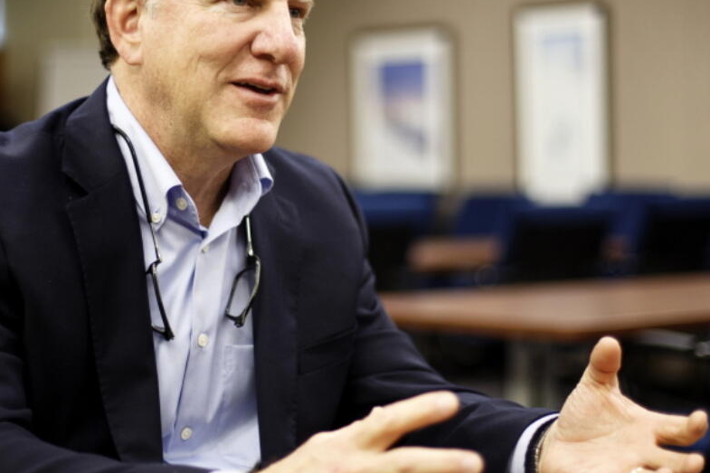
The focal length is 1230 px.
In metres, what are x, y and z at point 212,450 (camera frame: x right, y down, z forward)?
(-0.18, 0.28, 1.58)

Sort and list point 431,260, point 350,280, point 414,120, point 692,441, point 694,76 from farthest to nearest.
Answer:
point 414,120 > point 694,76 > point 431,260 > point 350,280 > point 692,441

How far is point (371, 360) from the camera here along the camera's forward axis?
170cm

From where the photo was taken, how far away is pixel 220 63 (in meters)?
1.55

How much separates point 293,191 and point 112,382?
451mm

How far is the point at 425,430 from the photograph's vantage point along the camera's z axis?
5.19 ft

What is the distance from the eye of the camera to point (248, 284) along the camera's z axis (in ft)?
5.29

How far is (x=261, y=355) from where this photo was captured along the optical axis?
5.08 ft

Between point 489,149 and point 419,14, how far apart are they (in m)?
1.26

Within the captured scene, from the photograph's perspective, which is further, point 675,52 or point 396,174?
point 396,174

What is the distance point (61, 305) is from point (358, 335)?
1.54 feet

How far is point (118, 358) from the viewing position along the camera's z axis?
141 centimetres

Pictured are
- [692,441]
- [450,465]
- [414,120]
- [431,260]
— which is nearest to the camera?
[450,465]

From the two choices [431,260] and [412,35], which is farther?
[412,35]

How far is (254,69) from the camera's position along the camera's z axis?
155 centimetres

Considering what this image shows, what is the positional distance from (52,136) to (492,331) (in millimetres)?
1862

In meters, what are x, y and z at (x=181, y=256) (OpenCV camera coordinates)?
(-0.22, 0.03, 1.57)

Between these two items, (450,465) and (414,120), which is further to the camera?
(414,120)

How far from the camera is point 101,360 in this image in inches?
55.2

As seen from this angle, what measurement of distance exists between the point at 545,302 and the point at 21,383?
251 cm

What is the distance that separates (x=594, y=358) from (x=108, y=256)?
569 millimetres

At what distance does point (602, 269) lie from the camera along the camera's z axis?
5.65 meters

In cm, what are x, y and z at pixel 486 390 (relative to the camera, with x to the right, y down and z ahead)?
(66, 77, 624)
